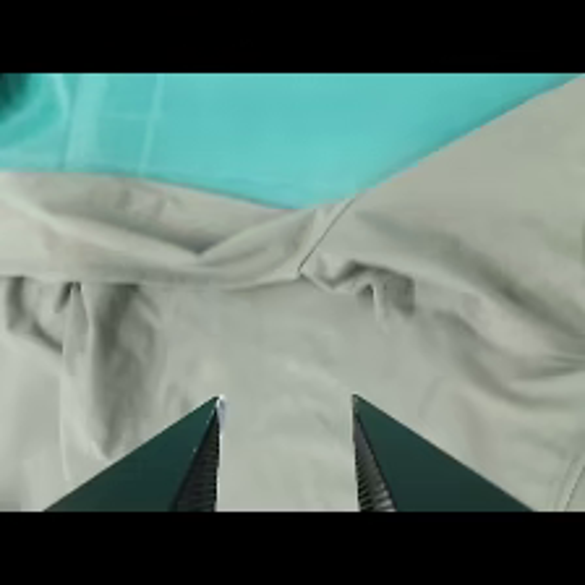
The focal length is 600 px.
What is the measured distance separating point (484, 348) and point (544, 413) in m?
0.048

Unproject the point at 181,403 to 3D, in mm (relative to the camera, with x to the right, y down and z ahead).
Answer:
(-53, 58, 440)

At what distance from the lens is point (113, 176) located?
47.7 centimetres

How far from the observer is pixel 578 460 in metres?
0.330

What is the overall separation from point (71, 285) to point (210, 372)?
14.7 cm

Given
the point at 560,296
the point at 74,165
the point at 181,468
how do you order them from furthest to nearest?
1. the point at 74,165
2. the point at 560,296
3. the point at 181,468

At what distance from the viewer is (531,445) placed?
13.40 inches

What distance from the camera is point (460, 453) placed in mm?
357

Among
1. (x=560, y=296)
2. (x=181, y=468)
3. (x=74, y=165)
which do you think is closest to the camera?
(x=181, y=468)

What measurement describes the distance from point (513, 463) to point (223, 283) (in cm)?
22.0

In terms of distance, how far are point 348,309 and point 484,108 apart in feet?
0.476

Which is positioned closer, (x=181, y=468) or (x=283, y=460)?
(x=181, y=468)

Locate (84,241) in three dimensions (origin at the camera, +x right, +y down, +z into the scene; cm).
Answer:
(-13.6, -6.7, 48.2)

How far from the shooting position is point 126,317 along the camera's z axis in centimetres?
46.5

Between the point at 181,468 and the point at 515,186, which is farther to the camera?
the point at 515,186

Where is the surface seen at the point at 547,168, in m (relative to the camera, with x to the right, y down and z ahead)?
(0.168, -0.090, 0.344)

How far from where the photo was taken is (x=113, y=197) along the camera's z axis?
47.5cm

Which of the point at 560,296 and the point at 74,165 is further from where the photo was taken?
the point at 74,165

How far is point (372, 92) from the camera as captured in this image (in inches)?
15.22

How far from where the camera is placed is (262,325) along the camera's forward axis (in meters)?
0.415

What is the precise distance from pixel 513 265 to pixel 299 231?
0.137 metres

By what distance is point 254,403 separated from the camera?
1.363 feet
